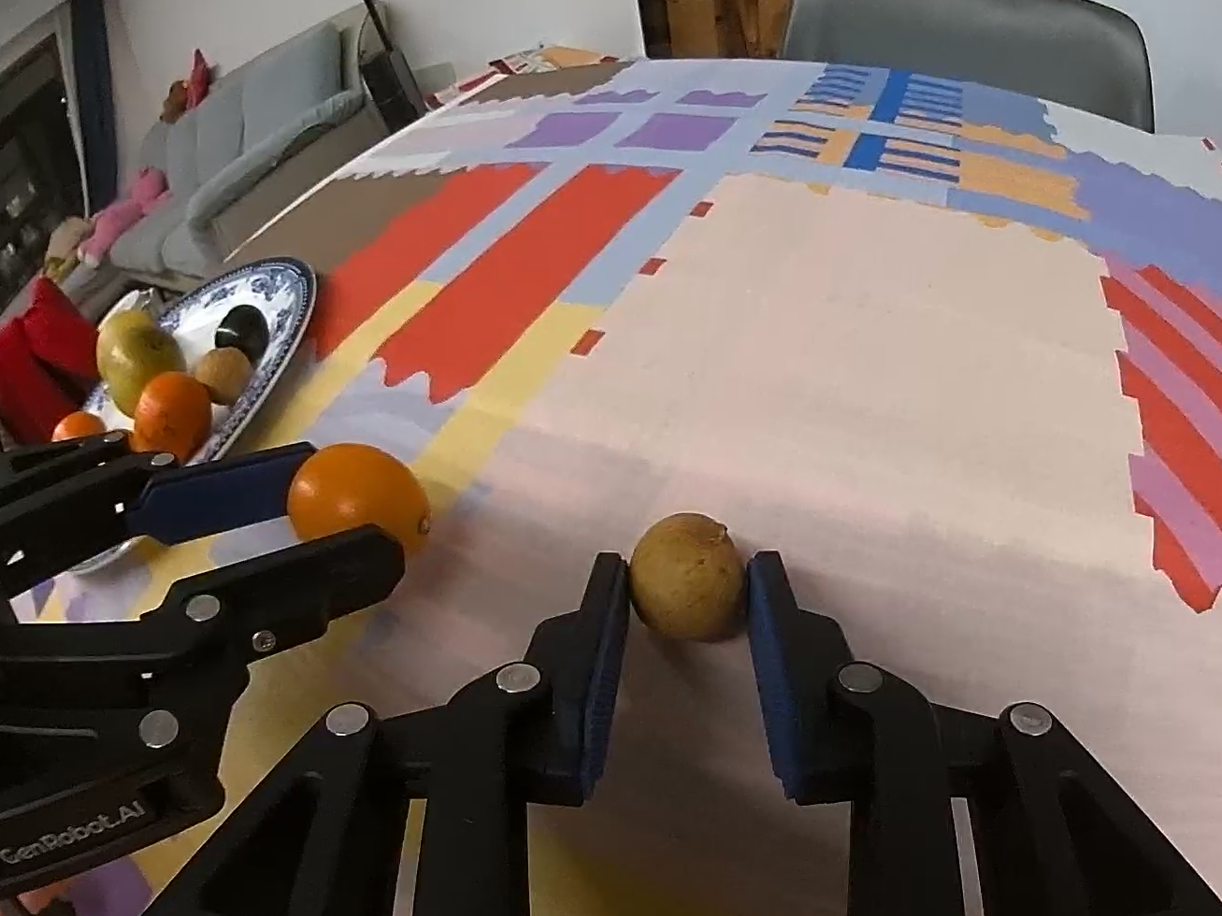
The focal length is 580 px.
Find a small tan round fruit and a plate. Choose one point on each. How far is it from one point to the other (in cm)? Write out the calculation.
Small tan round fruit: at (685, 562), depth ≈ 11.2 cm
Plate: at (280, 287), depth ≈ 25.2 cm
Offset in the image plane ≈ 24.2 cm
Depth offset = 25.2 − 11.2 = 14.0 cm
Straight-line distance = √(offset in the image plane² + depth offset²) = √(24.2² + 14.0²) = 28.0 cm
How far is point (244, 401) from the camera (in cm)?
18.7
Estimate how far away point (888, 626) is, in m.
0.122
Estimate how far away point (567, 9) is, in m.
1.322
